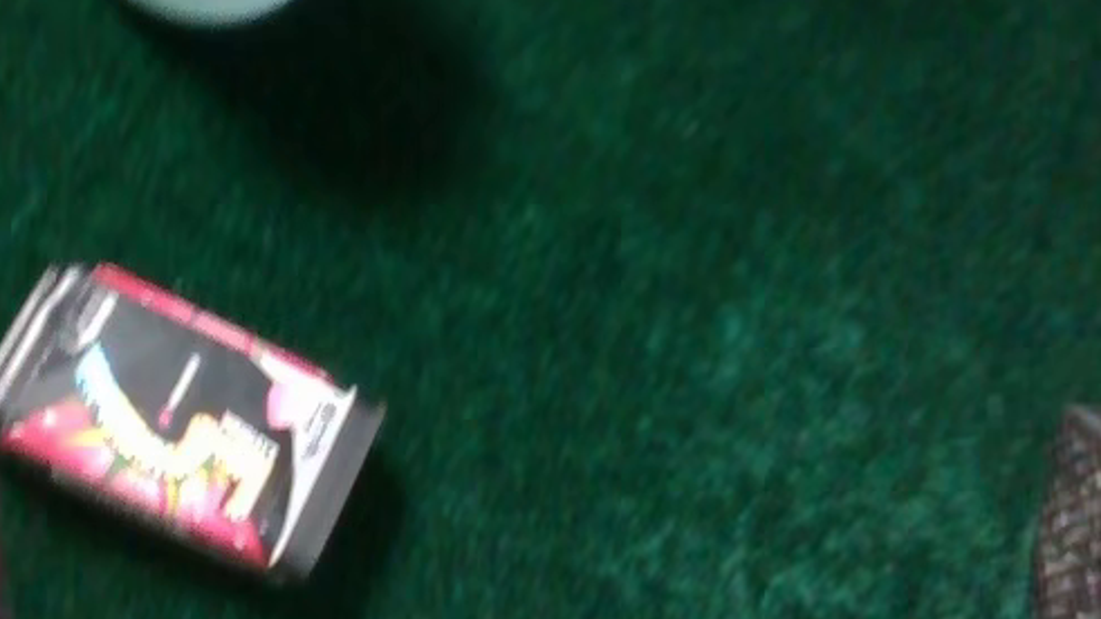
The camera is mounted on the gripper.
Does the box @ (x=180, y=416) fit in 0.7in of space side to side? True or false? False
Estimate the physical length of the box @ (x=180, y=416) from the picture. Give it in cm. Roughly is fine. around 8cm
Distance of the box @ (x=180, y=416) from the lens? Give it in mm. Estimated at 282mm.
